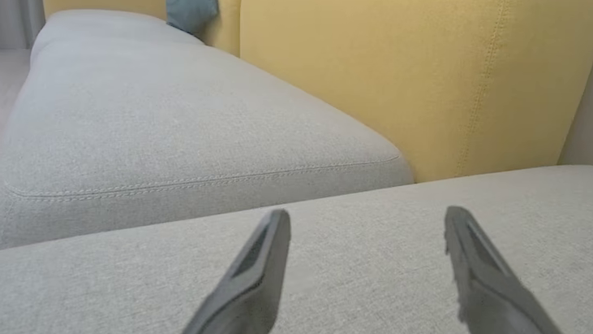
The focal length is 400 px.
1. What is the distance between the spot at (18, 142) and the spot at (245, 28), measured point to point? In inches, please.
40.3
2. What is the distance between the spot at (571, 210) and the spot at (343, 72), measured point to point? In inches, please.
23.6
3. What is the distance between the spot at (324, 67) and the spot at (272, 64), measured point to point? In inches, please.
12.6
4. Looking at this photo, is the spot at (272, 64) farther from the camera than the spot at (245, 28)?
no
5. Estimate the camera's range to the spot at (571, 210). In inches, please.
14.0
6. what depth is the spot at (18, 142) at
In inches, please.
20.6
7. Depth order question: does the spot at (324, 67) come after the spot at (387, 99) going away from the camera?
yes
